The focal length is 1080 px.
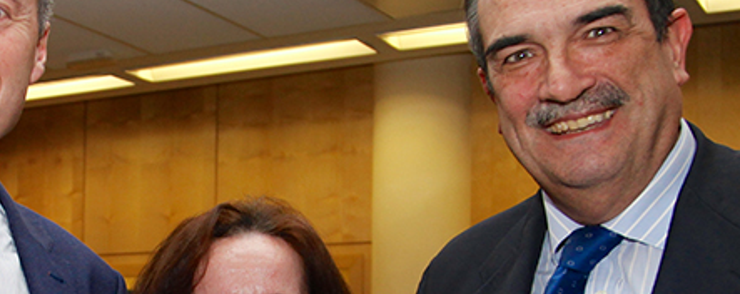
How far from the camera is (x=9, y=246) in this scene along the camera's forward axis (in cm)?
175

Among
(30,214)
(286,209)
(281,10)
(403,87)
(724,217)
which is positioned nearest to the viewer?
(724,217)

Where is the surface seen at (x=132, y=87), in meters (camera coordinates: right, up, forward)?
(-1.79, 0.45, 8.03)

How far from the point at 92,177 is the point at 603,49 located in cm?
723

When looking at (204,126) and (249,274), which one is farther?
(204,126)

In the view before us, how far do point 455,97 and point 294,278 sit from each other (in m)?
5.11

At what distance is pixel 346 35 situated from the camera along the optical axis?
6.67m

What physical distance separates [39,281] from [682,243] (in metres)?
1.00

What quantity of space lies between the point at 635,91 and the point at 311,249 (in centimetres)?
83

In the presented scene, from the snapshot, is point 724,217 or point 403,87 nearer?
point 724,217

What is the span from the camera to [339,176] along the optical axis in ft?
24.9

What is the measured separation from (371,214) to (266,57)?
1299 millimetres

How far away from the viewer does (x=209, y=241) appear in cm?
219

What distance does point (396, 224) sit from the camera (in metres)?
7.05

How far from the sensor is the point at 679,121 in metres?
1.72

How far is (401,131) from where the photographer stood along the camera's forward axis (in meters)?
7.18

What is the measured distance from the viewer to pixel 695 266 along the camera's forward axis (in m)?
1.58

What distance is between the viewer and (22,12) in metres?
1.65

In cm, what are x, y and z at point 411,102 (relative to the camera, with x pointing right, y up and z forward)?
(27, 29, 718)

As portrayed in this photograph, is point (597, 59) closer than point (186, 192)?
Yes

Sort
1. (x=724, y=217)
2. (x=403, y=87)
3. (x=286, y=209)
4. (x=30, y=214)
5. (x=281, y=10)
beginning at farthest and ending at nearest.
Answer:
(x=403, y=87), (x=281, y=10), (x=286, y=209), (x=30, y=214), (x=724, y=217)

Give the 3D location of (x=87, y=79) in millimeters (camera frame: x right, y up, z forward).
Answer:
(-2072, 501, 7768)

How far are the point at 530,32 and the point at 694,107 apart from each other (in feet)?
17.5
